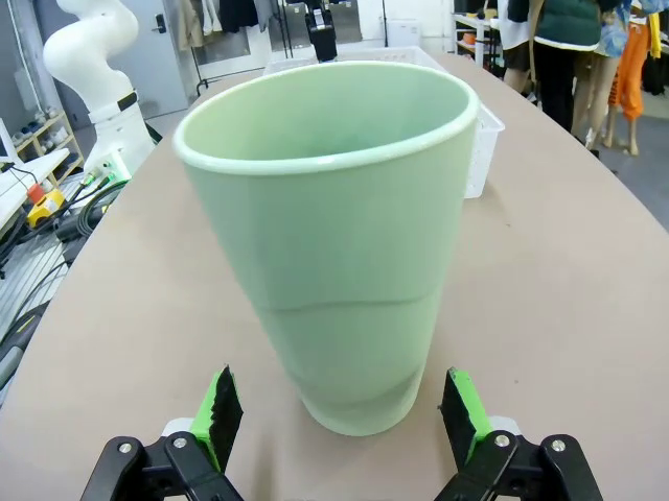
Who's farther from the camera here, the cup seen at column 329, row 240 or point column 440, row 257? Point column 440, row 257 is the more distant one.
